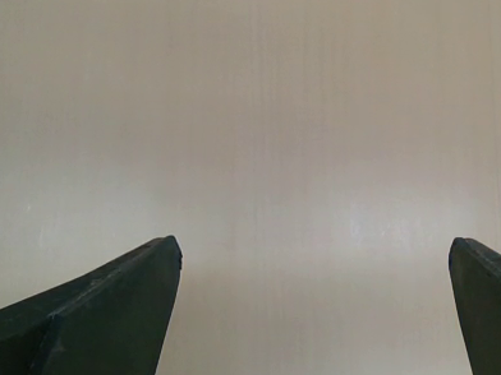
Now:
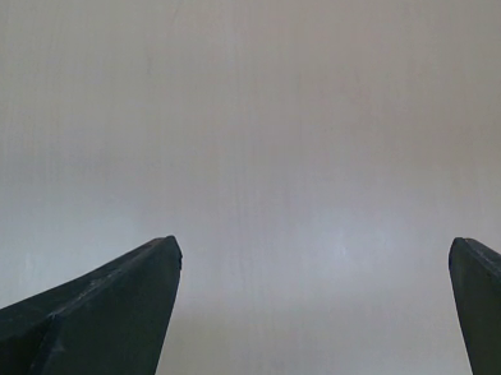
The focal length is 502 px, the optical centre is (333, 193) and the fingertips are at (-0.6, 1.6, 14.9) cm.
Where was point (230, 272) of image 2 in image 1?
[243, 251]
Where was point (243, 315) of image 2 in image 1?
[254, 295]
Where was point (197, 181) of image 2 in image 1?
[214, 158]
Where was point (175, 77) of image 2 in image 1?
[197, 52]
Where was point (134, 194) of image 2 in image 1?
[150, 169]
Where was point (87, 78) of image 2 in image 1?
[107, 49]
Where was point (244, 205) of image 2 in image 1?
[260, 185]
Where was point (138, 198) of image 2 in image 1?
[154, 173]
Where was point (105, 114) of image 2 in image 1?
[124, 86]
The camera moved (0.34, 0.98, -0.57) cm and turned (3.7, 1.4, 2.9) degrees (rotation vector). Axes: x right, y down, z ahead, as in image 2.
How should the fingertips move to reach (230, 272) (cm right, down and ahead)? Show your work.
Match in image 1: (243, 251)
Lens distortion: small
With the camera's turn undone = (243, 251) rotated by (-3.7, -1.4, -2.9) degrees = (233, 289)
Disparity in y = 289 - 272 = 17 px
Pixels from centre = 289 - 193 = 96 px
Depth = (focal length · move down - pixels from centre · move ahead) / disparity = (502 · 0.98 - 96 · (-0.57)) / 17 = (491.96 - (-54.72)) / 17 = 546.68 / 17 = 32.2 cm
Right of the camera = (x - centre x) · depth / focal length = (230 - 333) · 32.2 / 502 = -6.6 cm
Down from the camera = (y - centre y) · depth / focal length = (272 - 193) · 32.2 / 502 = 5.1 cm
From the fingertips = (right, down, depth) - fingertips = (-6.6, 5.1, 32.2) - (-0.6, 1.6, 14.9) = (-6.0, 3.5, 17.3) cm
Between the fingers? no
